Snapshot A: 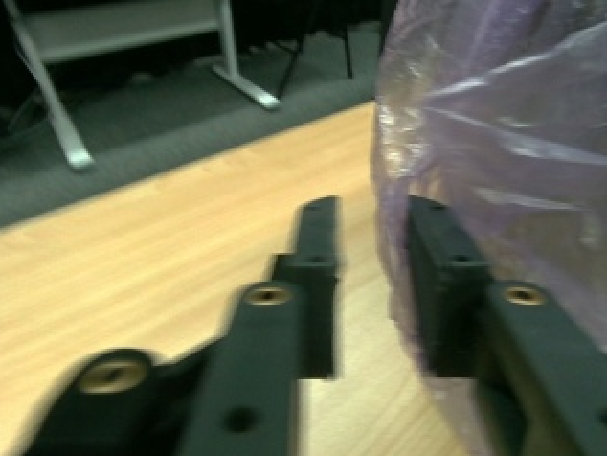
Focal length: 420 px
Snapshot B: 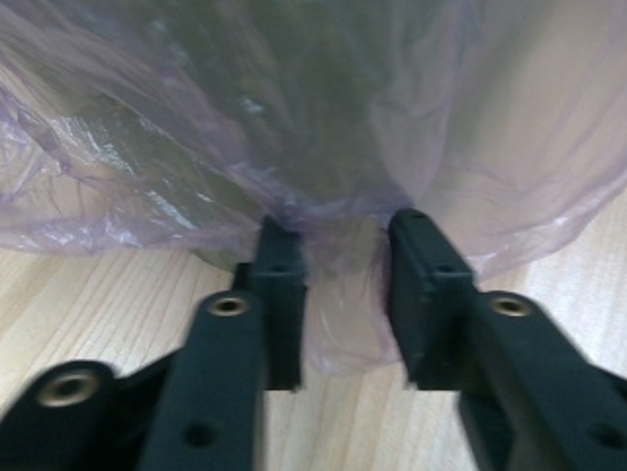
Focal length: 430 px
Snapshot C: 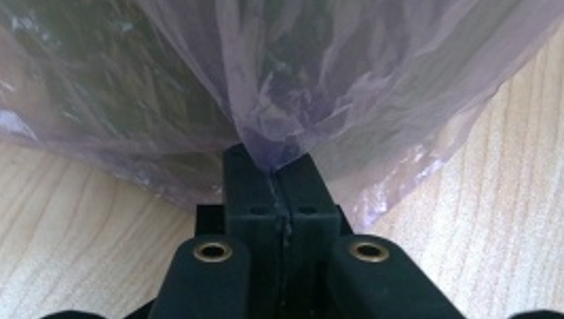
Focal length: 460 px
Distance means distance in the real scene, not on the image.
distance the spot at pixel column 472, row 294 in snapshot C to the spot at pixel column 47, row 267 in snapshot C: 112 mm
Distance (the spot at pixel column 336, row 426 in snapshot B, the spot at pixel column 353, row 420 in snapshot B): 6 mm
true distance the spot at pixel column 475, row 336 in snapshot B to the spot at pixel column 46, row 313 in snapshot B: 175 mm
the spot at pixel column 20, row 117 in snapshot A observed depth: 1639 mm
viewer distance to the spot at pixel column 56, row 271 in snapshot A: 281 mm
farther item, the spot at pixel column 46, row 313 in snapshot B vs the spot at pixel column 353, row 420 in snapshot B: the spot at pixel column 46, row 313 in snapshot B
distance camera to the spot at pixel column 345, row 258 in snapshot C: 75 mm
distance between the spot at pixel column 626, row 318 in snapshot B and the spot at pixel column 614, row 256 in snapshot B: 26 mm
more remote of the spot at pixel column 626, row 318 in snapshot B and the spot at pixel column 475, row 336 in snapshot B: the spot at pixel column 626, row 318 in snapshot B
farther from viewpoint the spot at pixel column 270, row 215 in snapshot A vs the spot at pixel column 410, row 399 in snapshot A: the spot at pixel column 270, row 215 in snapshot A
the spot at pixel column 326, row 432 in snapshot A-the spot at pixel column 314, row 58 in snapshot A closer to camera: the spot at pixel column 326, row 432 in snapshot A
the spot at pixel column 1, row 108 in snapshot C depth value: 132 mm
